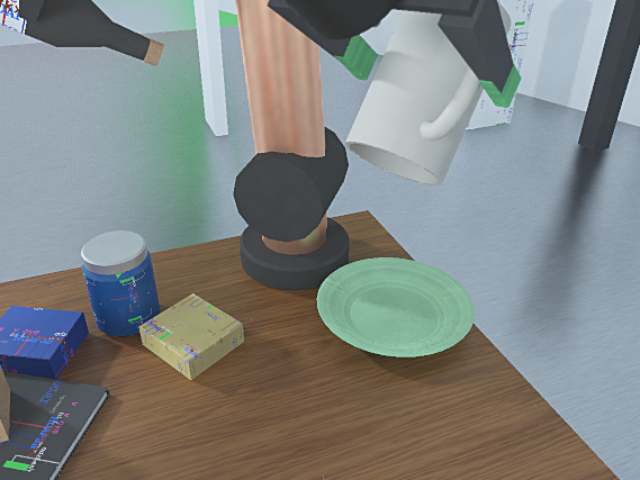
(1) Estimate the distance from the camera to the box at x=37, y=340. Answer in mm. Digits only.
Solution: 585
(2) Estimate the distance from the camera to the point at x=423, y=352. Answer in mm. Digits only.
Solution: 591
(3) Estimate the distance from the camera to the plate at x=395, y=307. Answer in mm. Digits only.
Solution: 676
